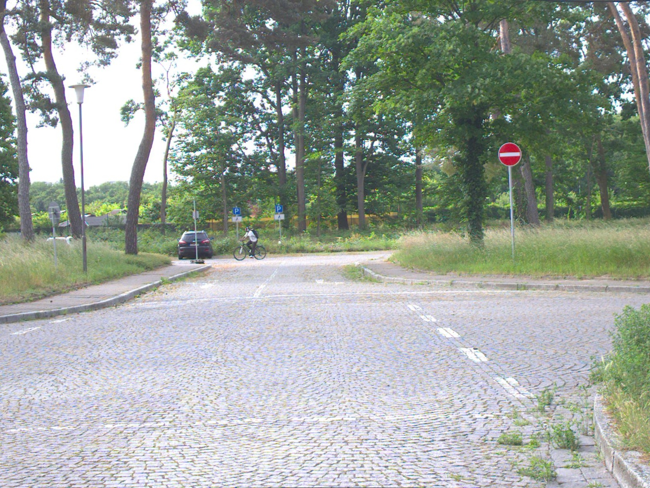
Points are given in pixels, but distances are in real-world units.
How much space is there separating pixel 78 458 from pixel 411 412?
9.72ft

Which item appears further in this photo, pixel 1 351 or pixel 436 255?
pixel 436 255

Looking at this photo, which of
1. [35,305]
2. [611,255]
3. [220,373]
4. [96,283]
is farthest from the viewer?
[96,283]

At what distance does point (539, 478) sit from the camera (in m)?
8.35

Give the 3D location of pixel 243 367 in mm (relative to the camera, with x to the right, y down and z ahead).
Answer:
(-850, 1283, 14575)

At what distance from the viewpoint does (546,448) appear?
30.3ft

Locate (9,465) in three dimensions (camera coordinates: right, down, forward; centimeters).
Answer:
(-204, 143, 903)

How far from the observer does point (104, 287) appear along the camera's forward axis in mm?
35231

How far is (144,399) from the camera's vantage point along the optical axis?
12.2 metres

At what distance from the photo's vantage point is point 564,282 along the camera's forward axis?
31721 millimetres

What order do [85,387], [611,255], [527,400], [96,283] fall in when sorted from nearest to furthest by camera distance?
[527,400], [85,387], [611,255], [96,283]

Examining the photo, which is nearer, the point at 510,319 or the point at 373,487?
the point at 373,487

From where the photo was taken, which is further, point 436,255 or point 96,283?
point 436,255

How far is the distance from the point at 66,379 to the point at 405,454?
592cm

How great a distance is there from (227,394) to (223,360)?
121 inches

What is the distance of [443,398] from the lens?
11.7m

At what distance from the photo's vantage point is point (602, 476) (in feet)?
27.4

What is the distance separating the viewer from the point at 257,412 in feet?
36.7

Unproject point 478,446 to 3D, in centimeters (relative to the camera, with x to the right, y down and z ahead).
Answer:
(105, 137, 950)

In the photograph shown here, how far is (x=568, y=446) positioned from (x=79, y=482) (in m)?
3.15

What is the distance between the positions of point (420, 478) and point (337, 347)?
842 centimetres

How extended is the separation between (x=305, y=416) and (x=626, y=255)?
22.1 meters

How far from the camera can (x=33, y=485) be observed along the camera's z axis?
8257mm
